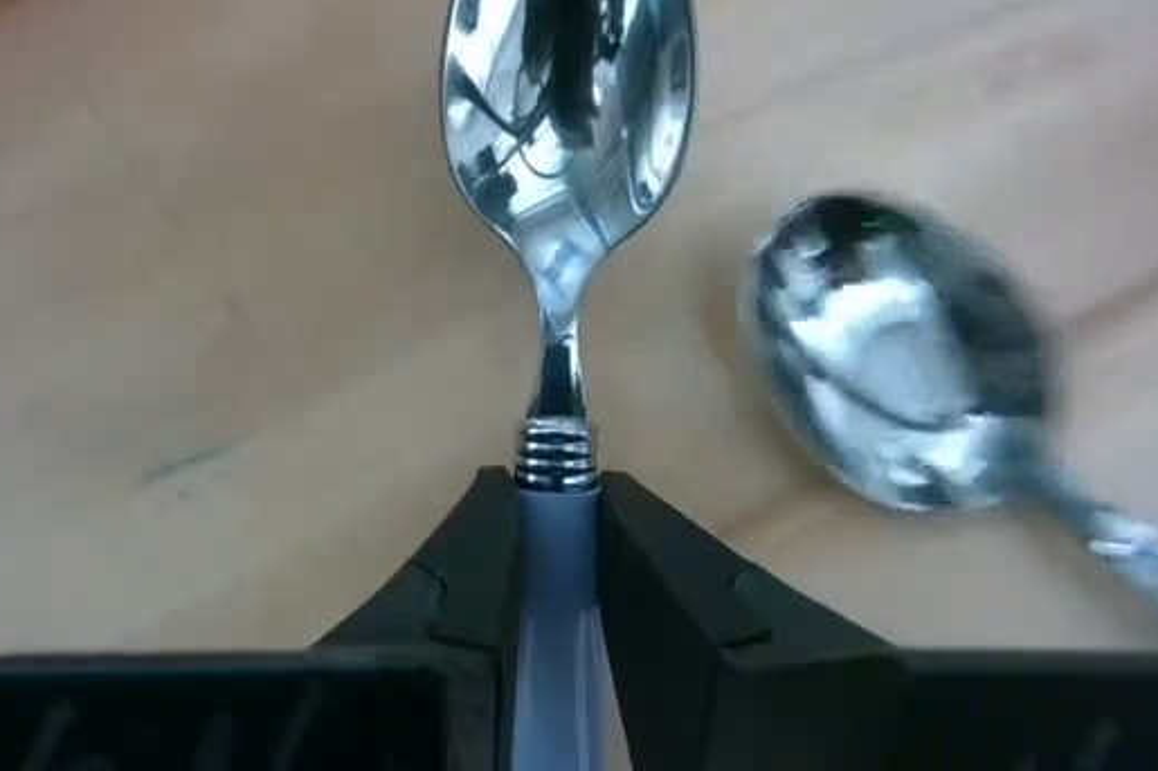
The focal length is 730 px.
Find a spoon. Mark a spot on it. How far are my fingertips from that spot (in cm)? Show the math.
Where the fingertips would meet: at (557, 500), depth: about 11.0 cm
Spoon: at (900, 342), depth: about 10.5 cm
Ahead = object depth - fingertip depth = 10.5 - 11.0 = -0.5 cm
Right of the fingertips: about 5.0 cm
Down from the fingertips: about -2.3 cm
Total distance = sqrt(ahead^2 + right^2 + down^2) = sqrt((-0.5)^2 + 5.0^2 + (-2.3)^2) = 5.5 cm
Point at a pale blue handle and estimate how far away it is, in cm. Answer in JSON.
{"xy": [561, 679], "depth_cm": 9.6}
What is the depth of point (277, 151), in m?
0.126
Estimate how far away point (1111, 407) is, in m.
0.115
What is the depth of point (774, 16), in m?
0.119
